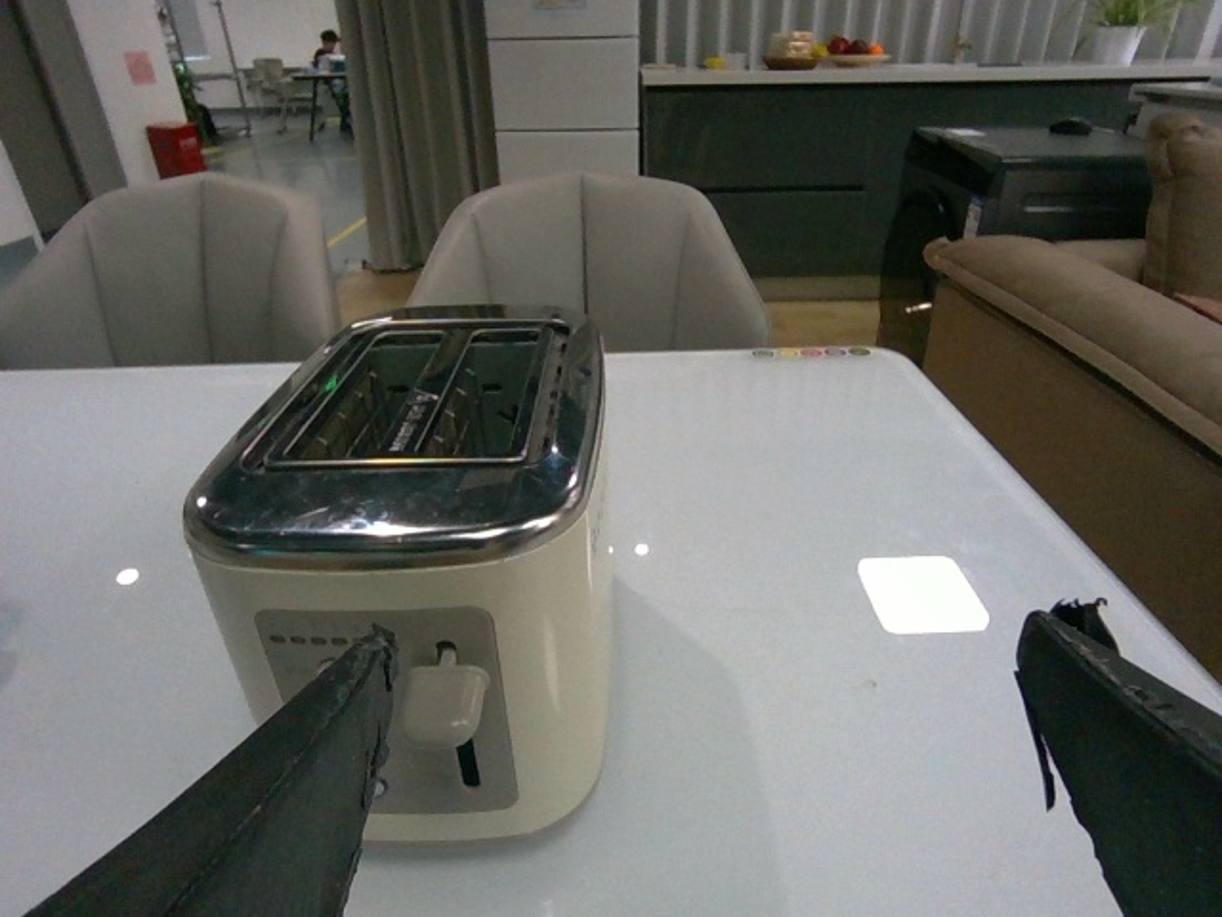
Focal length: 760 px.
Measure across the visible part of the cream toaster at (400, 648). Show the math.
True size ~ 27.2 cm
Opposite edges: (389, 314), (407, 841)
Size in the image = sqrt((407 - 389)**2 + (841 - 314)**2) = 527 px
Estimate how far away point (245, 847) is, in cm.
6.7
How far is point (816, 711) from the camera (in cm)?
42.8
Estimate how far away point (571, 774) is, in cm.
33.6
